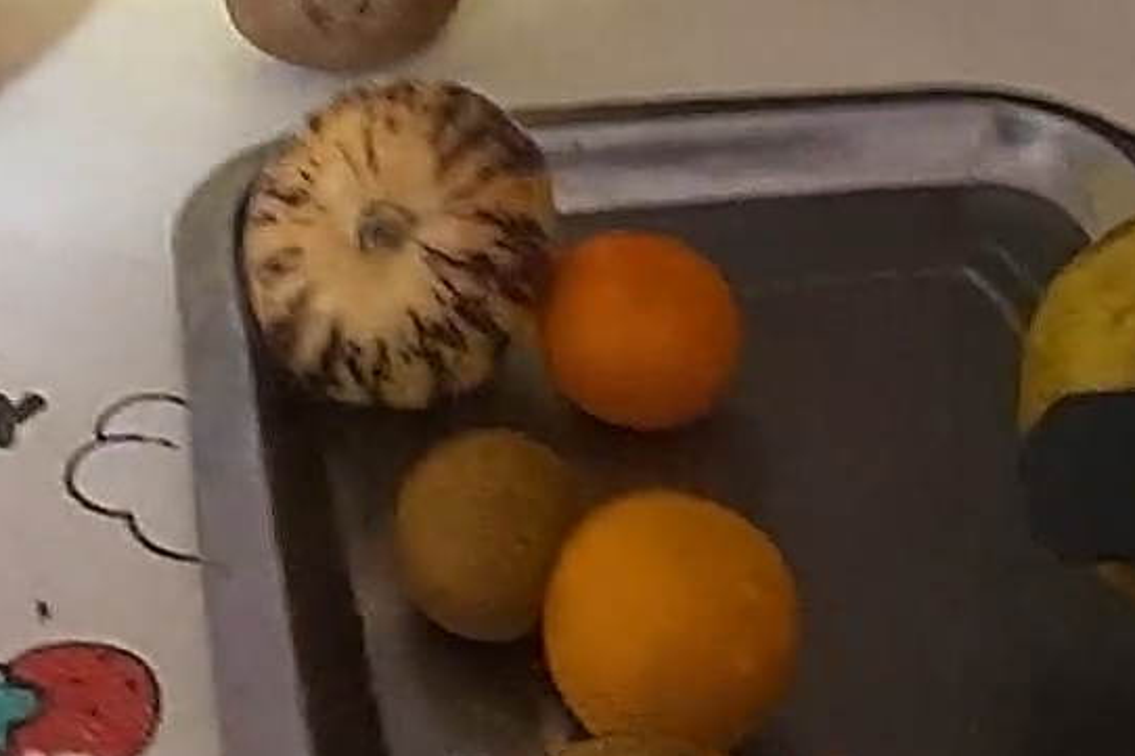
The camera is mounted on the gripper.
<question>Measure the width of the small orange located at (646, 329) from the image.</question>
<answer>About 0.032 meters across.</answer>
<question>Range to the metal tray?</question>
<answer>Approximately 0.218 meters.</answer>
